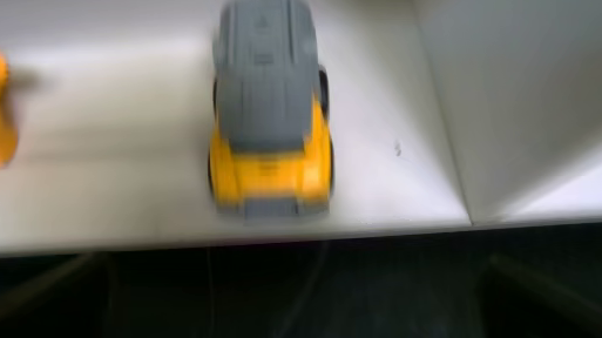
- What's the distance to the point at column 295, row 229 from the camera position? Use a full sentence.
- From where the picture was taken, the point at column 295, row 229 is about 20.4 centimetres away.
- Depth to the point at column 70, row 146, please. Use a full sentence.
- Along the camera's viewing axis, the point at column 70, row 146 is 21.3 centimetres out.
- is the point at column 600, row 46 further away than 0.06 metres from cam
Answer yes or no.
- yes
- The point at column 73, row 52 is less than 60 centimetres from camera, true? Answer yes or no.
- yes
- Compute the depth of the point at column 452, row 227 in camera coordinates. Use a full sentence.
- Along the camera's viewing axis, the point at column 452, row 227 is 20.8 centimetres out.
